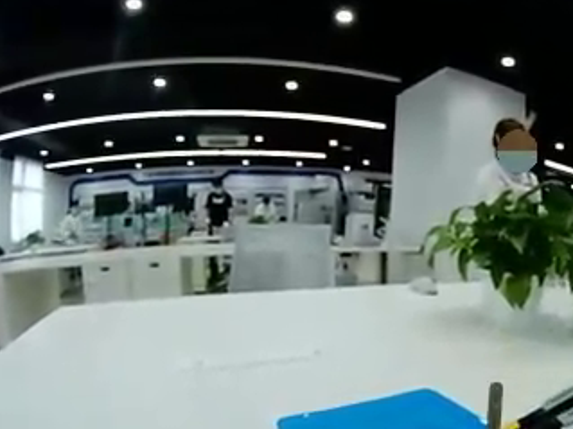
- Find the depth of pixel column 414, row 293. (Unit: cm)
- Estimated at 111.9 centimeters.
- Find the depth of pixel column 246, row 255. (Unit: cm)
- Estimated at 170.1 centimeters.
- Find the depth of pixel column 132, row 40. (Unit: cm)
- Estimated at 304.0 centimeters.
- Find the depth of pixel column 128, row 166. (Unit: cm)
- Estimated at 529.3 centimeters.
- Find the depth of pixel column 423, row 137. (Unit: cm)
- Estimated at 342.2 centimeters.
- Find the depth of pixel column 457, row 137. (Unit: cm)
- Estimated at 304.6 centimeters.
